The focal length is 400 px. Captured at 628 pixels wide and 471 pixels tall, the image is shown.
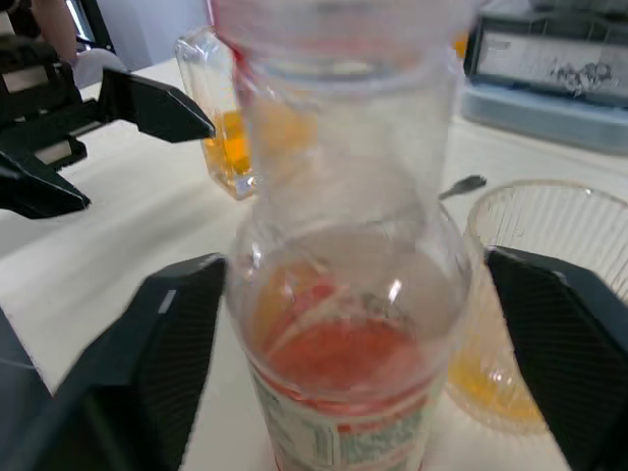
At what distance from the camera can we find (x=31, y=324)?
245 mm

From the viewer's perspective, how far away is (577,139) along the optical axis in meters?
0.355

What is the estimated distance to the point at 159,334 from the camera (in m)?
0.064

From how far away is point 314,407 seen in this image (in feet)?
0.299

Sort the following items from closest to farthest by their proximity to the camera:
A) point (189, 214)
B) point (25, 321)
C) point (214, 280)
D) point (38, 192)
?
point (214, 280) → point (38, 192) → point (25, 321) → point (189, 214)

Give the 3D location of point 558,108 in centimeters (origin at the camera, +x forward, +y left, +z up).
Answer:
(35.1, -21.8, 11.3)

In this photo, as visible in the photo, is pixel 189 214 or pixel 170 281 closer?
pixel 170 281

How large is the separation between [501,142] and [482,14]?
0.120 m

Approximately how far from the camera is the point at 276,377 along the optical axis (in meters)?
0.091

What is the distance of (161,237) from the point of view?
0.986ft

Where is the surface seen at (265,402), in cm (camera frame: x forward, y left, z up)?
(10.6, 1.3, -4.4)

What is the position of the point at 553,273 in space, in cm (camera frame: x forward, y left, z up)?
(7.5, -4.6, -0.7)

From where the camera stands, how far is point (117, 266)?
0.917ft

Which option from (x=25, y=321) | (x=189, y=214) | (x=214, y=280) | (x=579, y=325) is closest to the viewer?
(x=579, y=325)

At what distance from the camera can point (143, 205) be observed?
33.1 cm

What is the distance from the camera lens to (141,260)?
0.282m

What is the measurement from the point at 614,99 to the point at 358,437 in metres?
0.387

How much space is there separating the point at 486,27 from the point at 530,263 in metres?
0.372

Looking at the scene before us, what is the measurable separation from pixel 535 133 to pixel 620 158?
72 mm

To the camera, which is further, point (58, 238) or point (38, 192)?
point (58, 238)

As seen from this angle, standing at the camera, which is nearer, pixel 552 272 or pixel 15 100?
pixel 552 272

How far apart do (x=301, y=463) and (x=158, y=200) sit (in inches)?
10.67

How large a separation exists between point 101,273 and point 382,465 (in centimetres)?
23.5
